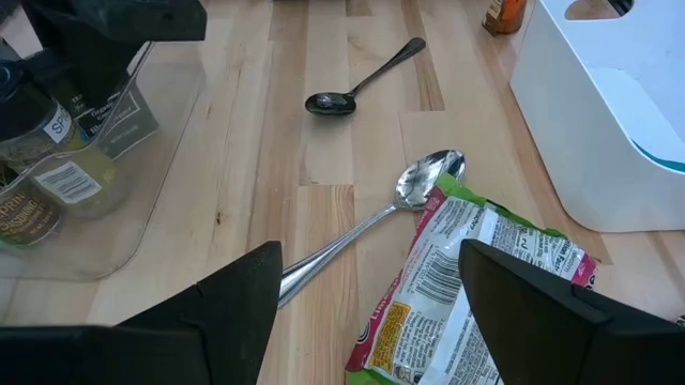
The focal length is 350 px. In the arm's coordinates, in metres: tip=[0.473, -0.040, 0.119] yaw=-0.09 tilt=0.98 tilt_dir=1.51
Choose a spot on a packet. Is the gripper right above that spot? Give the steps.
Packet: at (420, 348)
Going straight down, the gripper lands at: (370, 339)
Gap right in the picture ≈ 0.025 m
Gap up in the picture ≈ -0.008 m
Picture right, in the arm's axes = (cos(yaw), sin(yaw)) = (cos(-0.09), sin(-0.09)) = (0.996, -0.090)
Picture up, in the arm's axes = (-sin(yaw), cos(yaw)) = (0.090, 0.996)
Move = gap right * picture right + gap up * picture up = 0.025 * (0.996, -0.090) + (-0.008) * (0.090, 0.996) = (0.024, -0.010) m
New position = tip + move = (0.473, -0.040) + (0.024, -0.010) = (0.497, -0.050) m
Length of the move = sqrt(0.024^2 + (-0.010)^2) = 0.026 m
Lined up (within 0.02 m)? 0.026 >= 0.02, so no
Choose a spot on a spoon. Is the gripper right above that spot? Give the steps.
Spoon: at (445, 162)
Going straight down, the gripper lands at: (370, 339)
Gap right in the picture ≈ 0.061 m
Gap up in the picture ≈ 0.123 m
Picture right, in the arm's axes = (cos(yaw), sin(yaw)) = (cos(-0.09), sin(-0.09)) = (0.996, -0.090)
Picture up, in the arm's axes = (-sin(yaw), cos(yaw)) = (0.090, 0.996)
Move = gap right * picture right + gap up * picture up = 0.061 * (0.996, -0.090) + 0.123 * (0.090, 0.996) = (0.072, 0.117) m
New position = tip + move = (0.473, -0.040) + (0.072, 0.117) = (0.545, 0.077) m
Length of the move = sqrt(0.072^2 + 0.117^2) = 0.137 m
Lined up (within 0.02 m)? 0.137 >= 0.02, so no
